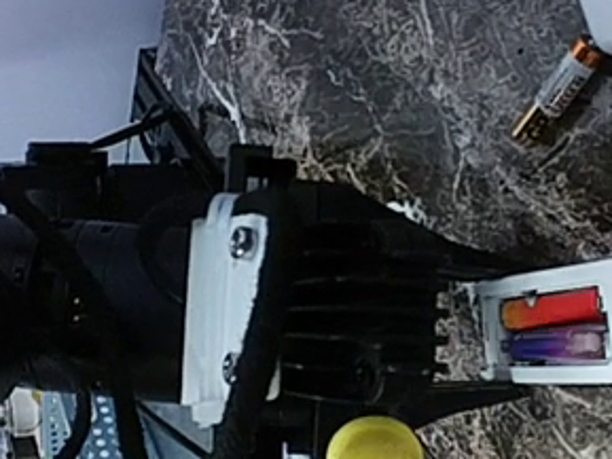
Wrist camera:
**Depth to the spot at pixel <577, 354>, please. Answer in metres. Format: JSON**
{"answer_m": 0.199}

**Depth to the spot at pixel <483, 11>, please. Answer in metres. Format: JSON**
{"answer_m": 0.253}

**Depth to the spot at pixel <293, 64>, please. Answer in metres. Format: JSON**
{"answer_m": 0.391}

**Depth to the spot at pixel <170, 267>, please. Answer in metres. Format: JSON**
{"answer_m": 0.204}

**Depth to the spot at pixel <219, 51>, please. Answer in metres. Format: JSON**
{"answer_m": 0.490}

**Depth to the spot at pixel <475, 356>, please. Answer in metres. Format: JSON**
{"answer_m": 0.267}

